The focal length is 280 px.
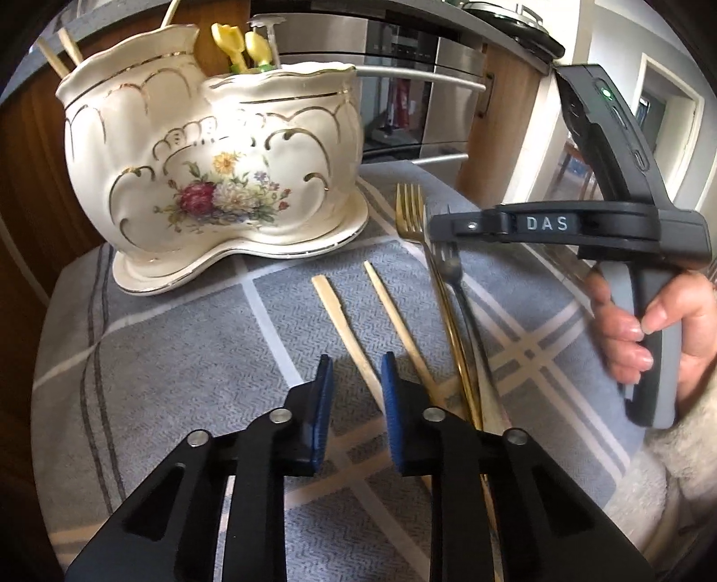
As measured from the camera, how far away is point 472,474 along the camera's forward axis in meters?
0.05

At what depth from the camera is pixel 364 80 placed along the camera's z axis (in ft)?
1.28

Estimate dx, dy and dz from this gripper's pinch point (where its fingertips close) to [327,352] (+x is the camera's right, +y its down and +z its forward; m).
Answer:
(-0.016, -0.006, 0.007)

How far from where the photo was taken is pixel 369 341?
144 mm

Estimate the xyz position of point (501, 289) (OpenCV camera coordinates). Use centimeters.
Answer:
(9.9, -0.5, 17.4)

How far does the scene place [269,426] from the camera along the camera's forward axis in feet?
0.23

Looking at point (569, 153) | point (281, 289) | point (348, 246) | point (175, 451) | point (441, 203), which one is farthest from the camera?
point (569, 153)

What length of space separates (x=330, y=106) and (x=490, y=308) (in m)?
0.15

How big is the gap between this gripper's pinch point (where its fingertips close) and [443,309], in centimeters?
6.3

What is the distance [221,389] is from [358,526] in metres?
0.09

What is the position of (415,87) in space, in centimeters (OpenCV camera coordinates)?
(12.1, -44.5, 45.9)

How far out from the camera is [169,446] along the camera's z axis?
0.09 m

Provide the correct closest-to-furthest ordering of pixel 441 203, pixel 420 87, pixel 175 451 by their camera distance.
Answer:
pixel 175 451 < pixel 441 203 < pixel 420 87

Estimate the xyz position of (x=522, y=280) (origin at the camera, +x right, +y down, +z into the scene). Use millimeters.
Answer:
(123, -12, 182)

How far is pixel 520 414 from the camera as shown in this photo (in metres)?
0.12

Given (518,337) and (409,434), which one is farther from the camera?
(518,337)

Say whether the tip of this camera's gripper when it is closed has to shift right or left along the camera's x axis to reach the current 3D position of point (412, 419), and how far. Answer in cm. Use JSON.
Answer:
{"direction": "right", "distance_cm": 1.7}

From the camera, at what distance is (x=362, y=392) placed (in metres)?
0.12

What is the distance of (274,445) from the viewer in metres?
0.07

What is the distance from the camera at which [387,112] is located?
0.48 meters

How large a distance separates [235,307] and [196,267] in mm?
34

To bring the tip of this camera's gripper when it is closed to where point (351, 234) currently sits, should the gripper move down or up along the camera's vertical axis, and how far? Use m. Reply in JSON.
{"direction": "up", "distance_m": 0.072}

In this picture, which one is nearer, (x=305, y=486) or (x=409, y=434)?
(x=409, y=434)

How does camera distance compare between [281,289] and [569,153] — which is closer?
[281,289]

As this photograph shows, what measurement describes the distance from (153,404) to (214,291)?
80 mm

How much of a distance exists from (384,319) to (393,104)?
0.52 m

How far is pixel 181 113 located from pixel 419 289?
0.537 ft
